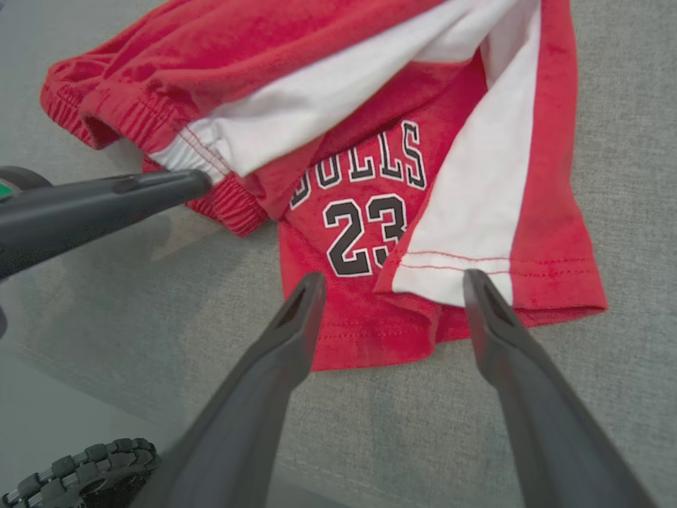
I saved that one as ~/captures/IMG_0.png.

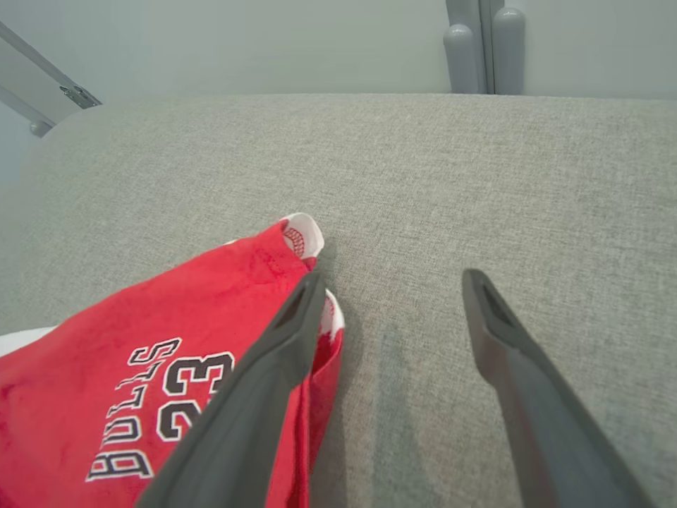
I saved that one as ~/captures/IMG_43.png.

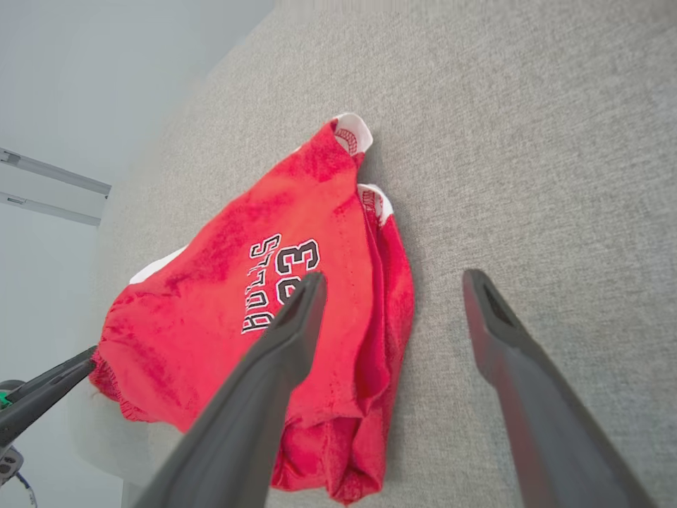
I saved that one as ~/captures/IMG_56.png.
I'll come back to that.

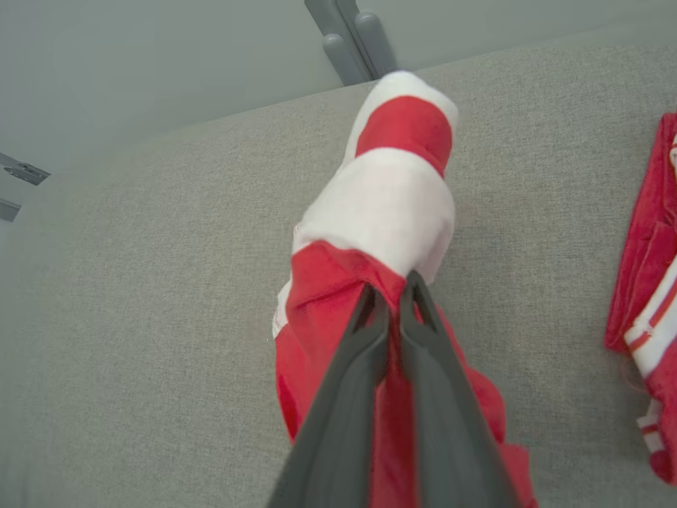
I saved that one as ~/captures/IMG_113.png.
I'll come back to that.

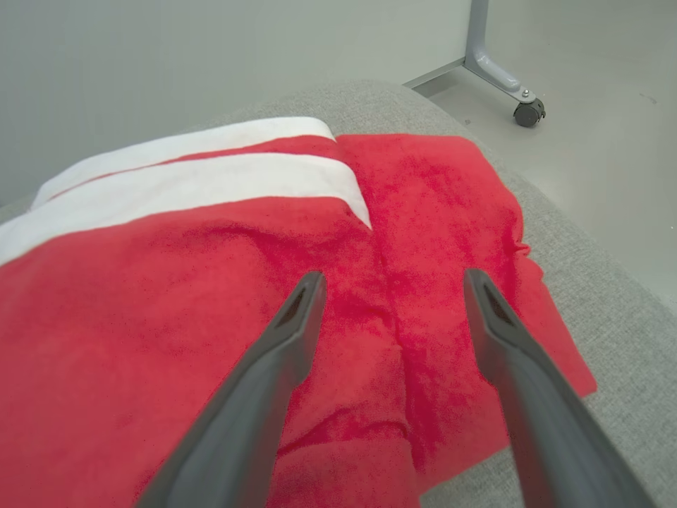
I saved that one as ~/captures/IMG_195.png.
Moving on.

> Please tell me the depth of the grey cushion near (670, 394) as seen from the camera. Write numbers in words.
twelve centimetres
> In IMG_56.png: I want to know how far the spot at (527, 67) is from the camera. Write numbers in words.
fourteen centimetres
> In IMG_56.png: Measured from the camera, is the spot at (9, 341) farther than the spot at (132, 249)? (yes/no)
yes
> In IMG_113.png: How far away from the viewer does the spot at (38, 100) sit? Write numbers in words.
seventy-four centimetres
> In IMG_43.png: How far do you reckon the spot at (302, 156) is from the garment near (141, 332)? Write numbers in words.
thirteen centimetres
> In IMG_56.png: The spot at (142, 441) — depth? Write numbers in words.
thirty-six centimetres
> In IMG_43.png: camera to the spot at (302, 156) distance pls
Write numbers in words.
twenty-one centimetres
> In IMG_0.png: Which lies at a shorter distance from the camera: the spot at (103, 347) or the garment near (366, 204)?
the garment near (366, 204)
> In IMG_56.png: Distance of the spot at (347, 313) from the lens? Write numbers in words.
sixteen centimetres
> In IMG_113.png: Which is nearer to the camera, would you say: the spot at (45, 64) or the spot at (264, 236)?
the spot at (264, 236)
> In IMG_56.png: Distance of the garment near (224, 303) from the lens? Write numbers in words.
twenty-three centimetres
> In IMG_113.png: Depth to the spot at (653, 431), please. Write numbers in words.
thirteen centimetres
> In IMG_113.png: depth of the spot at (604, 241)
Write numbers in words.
seventeen centimetres
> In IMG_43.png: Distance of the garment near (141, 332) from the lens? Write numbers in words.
seventeen centimetres
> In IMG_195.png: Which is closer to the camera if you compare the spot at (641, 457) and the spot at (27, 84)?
the spot at (641, 457)
